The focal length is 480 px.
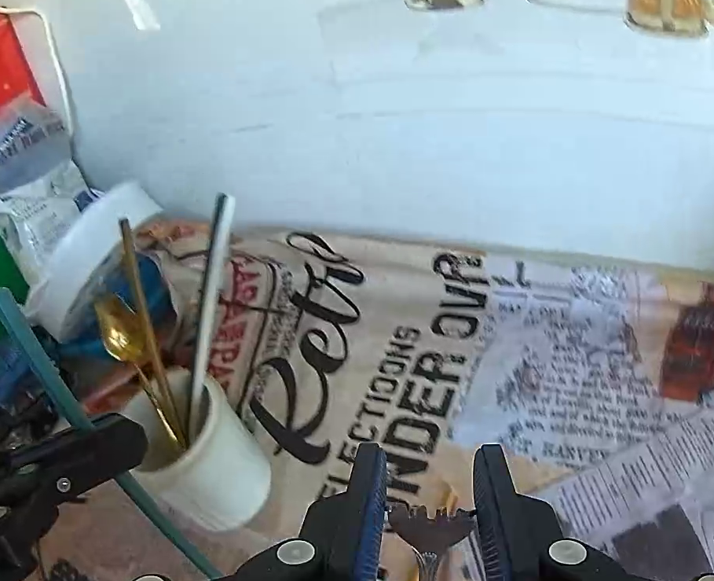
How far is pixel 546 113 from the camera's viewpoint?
30.5 cm

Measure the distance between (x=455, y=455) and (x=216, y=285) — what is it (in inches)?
7.75

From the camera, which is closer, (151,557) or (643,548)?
(643,548)

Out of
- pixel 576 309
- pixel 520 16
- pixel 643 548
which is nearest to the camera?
pixel 643 548

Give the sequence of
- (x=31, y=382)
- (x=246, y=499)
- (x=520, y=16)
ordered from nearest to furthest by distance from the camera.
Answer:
1. (x=520, y=16)
2. (x=246, y=499)
3. (x=31, y=382)

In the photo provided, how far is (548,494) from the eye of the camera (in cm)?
27.7

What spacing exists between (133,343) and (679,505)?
1.259ft

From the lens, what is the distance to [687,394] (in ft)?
0.964

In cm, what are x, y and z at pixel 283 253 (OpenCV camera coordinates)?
(-7.4, -3.7, 48.2)

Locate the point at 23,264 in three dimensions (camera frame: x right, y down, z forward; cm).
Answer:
(-33.9, -3.5, 40.6)

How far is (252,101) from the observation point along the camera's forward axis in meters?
0.403

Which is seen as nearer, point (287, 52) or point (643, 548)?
point (643, 548)

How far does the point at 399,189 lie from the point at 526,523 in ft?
1.156

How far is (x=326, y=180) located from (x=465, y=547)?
1.059 feet

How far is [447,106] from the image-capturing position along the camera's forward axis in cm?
33.6

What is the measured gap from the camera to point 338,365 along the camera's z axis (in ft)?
1.355

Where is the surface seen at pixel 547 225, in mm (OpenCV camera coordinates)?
(151, -55, 367)

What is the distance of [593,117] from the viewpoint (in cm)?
29.0

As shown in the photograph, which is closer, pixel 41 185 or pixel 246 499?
pixel 246 499

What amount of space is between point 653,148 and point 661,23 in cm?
9.3

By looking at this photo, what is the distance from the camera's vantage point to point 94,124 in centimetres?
50.1

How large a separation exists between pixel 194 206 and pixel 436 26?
0.346 metres

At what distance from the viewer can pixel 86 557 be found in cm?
33.0
